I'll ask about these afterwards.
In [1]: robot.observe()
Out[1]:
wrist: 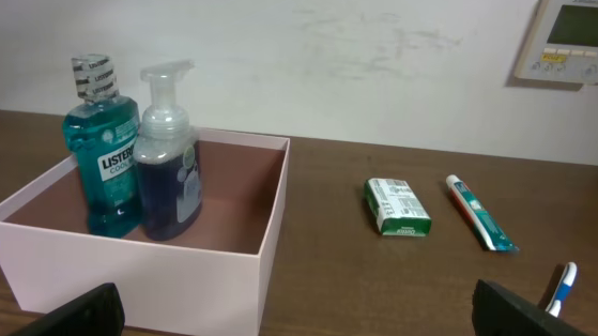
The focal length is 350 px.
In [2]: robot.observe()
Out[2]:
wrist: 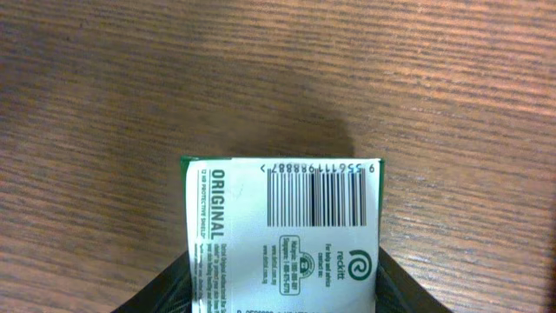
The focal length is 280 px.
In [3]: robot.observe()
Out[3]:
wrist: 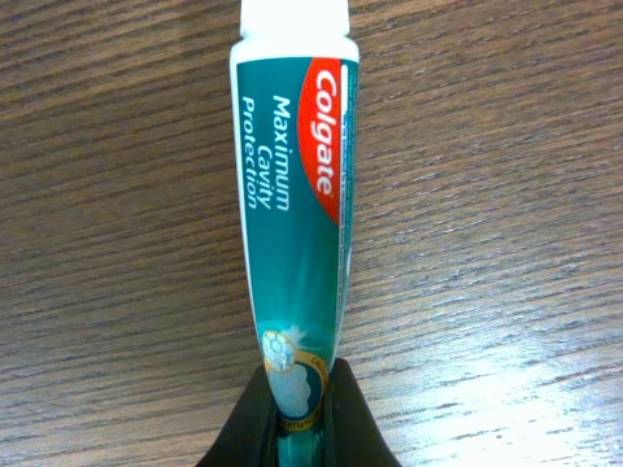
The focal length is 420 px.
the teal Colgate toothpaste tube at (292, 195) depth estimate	71 mm
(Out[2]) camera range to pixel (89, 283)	108 mm
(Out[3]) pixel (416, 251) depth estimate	97 mm
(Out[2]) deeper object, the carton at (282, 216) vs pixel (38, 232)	pixel (38, 232)
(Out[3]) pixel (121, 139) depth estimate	92 mm
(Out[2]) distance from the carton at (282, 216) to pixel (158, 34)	87 mm
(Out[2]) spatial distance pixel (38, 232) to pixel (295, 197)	107 mm
